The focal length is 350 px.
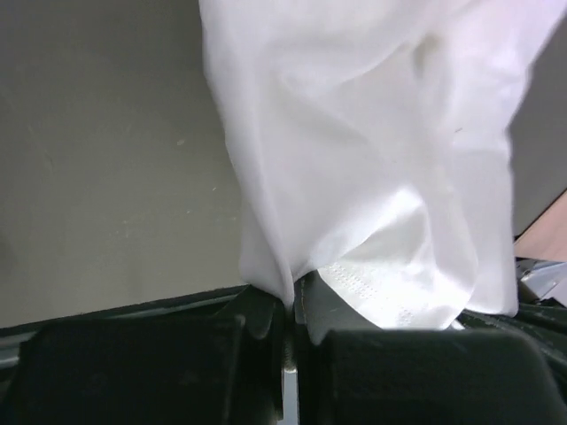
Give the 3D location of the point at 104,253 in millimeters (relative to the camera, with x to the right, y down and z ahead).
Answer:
(-119, 26, 223)

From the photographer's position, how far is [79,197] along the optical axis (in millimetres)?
191

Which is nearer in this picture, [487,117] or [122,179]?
[122,179]

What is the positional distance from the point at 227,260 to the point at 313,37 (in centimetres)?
17.2

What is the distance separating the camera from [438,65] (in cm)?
20.5

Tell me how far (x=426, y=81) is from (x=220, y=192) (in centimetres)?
14.5

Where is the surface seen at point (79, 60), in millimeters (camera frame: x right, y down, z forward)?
(-90, -66, 148)

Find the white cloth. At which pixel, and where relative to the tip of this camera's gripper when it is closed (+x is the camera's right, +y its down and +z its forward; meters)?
(372, 133), offset (0.047, -0.064, 0.047)

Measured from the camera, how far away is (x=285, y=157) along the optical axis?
0.170 m

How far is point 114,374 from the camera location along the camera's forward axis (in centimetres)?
3.1

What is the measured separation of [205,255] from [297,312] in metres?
0.187

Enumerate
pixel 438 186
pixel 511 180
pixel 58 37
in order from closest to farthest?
pixel 58 37
pixel 438 186
pixel 511 180

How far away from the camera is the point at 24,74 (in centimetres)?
14.3

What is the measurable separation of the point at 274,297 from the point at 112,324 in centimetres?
6.1

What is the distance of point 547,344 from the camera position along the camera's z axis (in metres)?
0.174

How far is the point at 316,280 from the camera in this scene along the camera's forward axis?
0.106m

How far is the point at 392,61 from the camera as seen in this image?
0.644 feet

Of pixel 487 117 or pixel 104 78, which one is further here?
pixel 487 117
